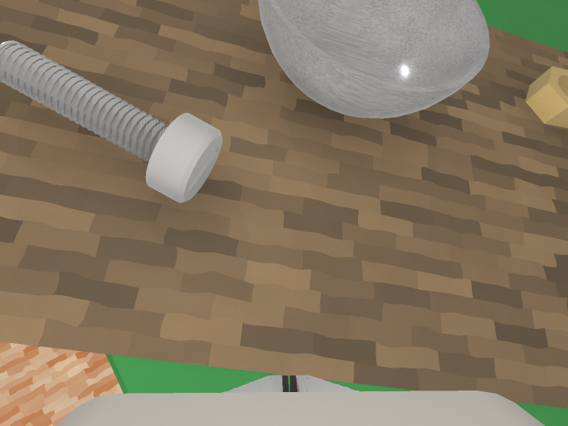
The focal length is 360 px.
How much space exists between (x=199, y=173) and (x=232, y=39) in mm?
111

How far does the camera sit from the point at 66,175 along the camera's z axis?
16.9 centimetres

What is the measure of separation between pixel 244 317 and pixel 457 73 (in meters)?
0.179

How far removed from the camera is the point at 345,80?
6.61 inches

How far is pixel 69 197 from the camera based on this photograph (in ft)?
0.543

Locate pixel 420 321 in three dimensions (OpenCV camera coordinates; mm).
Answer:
(69, 55, 185)

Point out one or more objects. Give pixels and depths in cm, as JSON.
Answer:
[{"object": "bowl", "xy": [377, 50], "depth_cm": 25.4}, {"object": "nut", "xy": [550, 97], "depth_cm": 26.8}, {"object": "bolt", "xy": [118, 121], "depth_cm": 15.9}]

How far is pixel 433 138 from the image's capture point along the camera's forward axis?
0.241 metres

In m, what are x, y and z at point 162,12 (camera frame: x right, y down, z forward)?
(-0.075, -0.124, 0.226)

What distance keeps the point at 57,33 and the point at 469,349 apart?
276 millimetres

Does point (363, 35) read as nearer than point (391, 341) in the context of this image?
No

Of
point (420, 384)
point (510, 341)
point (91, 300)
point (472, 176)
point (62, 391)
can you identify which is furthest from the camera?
point (62, 391)

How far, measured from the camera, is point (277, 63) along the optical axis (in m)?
0.233

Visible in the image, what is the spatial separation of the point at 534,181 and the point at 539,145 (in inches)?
1.44

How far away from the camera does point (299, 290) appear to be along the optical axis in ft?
0.575

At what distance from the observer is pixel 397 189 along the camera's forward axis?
216 millimetres

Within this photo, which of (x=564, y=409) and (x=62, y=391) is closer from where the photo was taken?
(x=564, y=409)

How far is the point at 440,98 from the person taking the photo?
0.184 m
